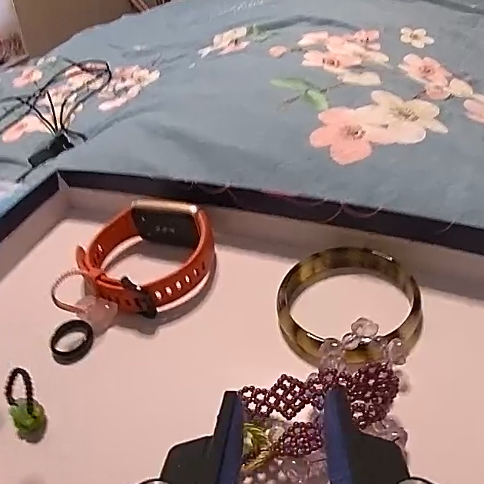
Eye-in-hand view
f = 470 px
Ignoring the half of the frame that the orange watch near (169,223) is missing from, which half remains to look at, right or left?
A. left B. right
A.
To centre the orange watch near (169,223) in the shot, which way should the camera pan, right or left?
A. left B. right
A.
